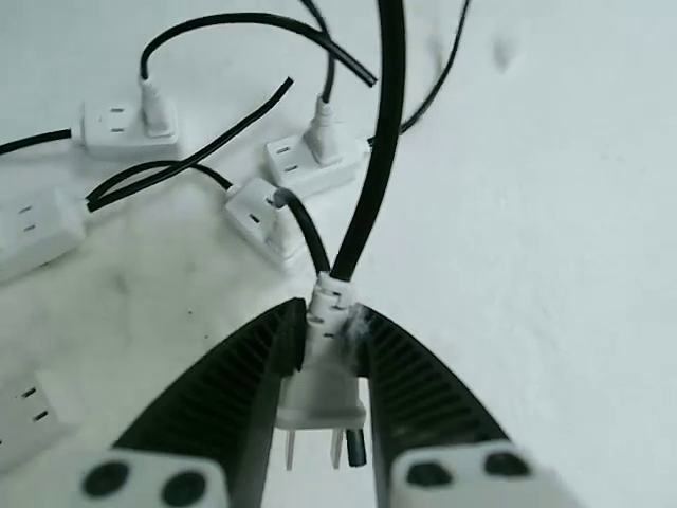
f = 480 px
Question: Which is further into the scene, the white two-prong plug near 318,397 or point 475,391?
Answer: Point 475,391

